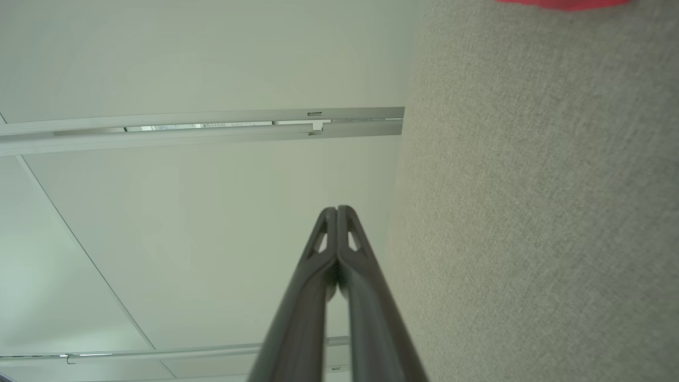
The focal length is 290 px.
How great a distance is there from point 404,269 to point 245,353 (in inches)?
35.72

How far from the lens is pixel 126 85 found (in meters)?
0.532

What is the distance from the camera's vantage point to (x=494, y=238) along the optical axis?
207 millimetres

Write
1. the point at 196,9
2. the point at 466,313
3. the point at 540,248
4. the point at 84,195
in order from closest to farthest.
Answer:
the point at 540,248, the point at 466,313, the point at 196,9, the point at 84,195

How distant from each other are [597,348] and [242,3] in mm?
644

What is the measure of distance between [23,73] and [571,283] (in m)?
0.867

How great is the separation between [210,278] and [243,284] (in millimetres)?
98

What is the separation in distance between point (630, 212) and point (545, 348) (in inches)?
3.68

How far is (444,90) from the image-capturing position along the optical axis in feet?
0.903

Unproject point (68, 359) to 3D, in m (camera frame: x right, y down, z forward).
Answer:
(-0.984, 0.614, 0.941)

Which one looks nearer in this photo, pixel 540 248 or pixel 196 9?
pixel 540 248

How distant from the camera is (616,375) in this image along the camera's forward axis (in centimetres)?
12.7

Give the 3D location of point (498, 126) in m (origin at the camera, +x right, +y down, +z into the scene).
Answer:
(0.108, -0.043, 0.197)

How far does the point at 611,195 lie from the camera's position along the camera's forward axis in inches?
4.97

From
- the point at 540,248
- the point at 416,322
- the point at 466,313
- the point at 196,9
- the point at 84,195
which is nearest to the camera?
the point at 540,248

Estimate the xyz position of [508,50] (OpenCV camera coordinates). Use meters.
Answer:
(0.108, -0.090, 0.184)

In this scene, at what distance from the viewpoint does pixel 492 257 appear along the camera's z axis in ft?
0.688

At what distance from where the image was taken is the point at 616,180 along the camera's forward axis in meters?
0.124

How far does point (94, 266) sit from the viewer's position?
0.733 meters

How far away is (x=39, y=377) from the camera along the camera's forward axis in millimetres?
1000

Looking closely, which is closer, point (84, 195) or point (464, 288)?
point (464, 288)

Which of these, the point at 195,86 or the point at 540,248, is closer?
the point at 540,248

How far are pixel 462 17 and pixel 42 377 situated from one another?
5.660 feet
